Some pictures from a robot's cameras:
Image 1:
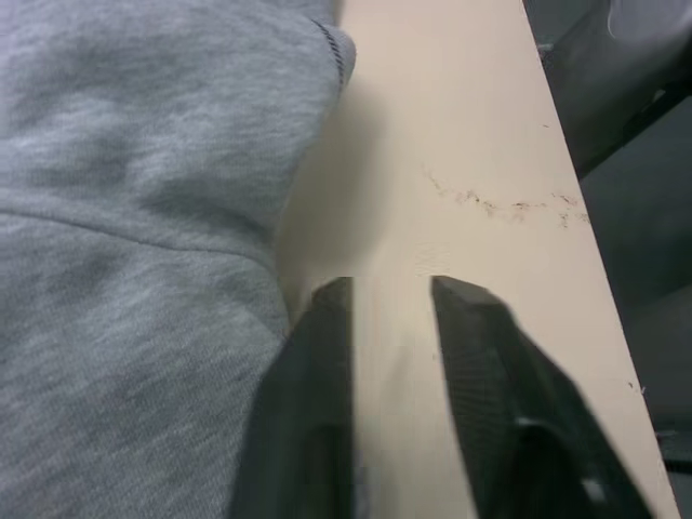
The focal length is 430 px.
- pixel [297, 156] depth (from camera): 11 centimetres
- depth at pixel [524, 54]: 20 centimetres
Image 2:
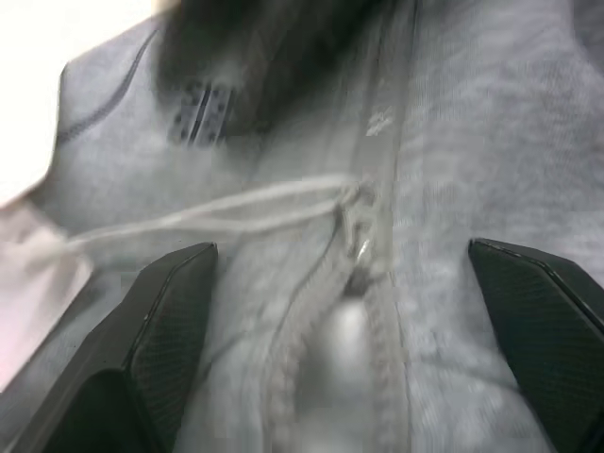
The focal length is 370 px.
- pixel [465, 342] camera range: 8 centimetres
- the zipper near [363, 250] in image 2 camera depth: 9 centimetres
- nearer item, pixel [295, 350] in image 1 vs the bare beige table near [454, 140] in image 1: Pixel [295, 350] in image 1
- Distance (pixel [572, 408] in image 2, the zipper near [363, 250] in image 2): 5 centimetres
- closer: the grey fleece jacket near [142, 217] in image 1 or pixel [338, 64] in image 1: The grey fleece jacket near [142, 217] in image 1
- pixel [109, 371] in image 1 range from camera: 8 centimetres
